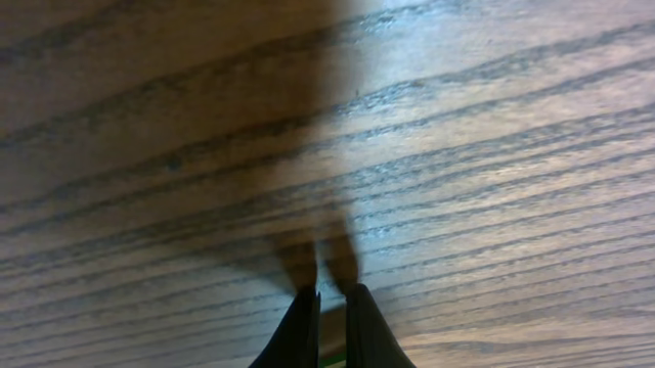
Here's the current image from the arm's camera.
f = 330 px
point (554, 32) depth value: 2.8 in.
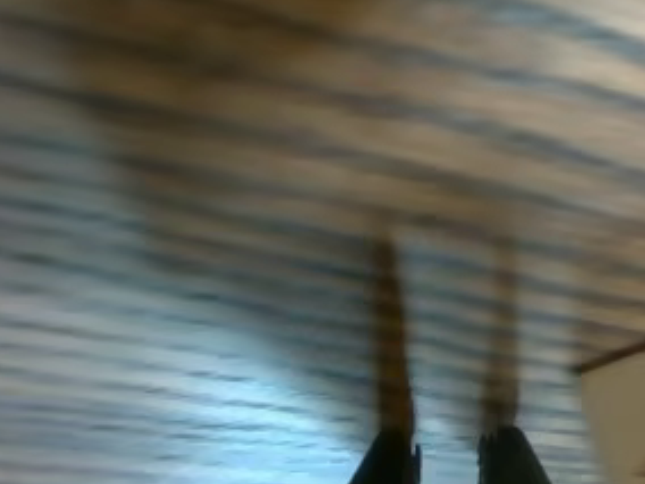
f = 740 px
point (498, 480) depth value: 3.0 in.
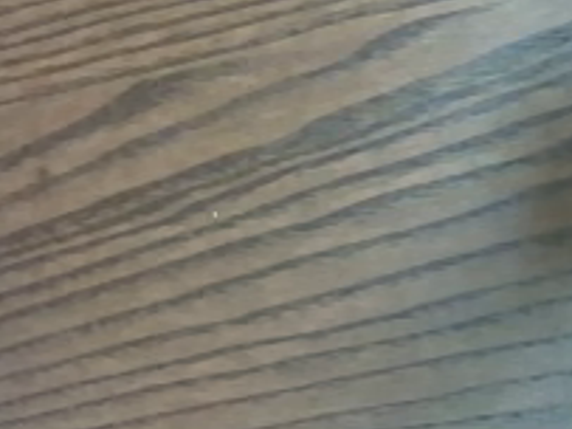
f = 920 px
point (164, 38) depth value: 9.7 in.
